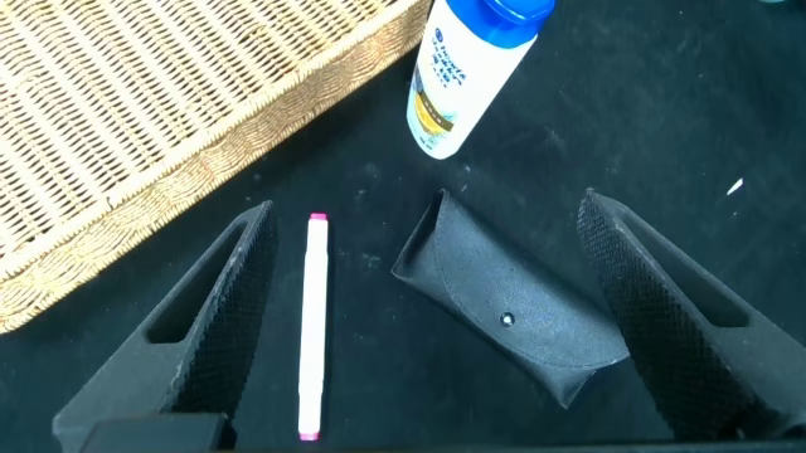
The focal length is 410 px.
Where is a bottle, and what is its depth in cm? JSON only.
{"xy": [480, 37], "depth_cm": 18.3}
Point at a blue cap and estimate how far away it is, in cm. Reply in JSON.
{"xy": [505, 20], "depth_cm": 17.1}
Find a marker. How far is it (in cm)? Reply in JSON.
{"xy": [315, 287], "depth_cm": 28.6}
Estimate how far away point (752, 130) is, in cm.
36.3
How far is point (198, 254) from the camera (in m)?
0.29
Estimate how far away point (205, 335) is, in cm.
7.6
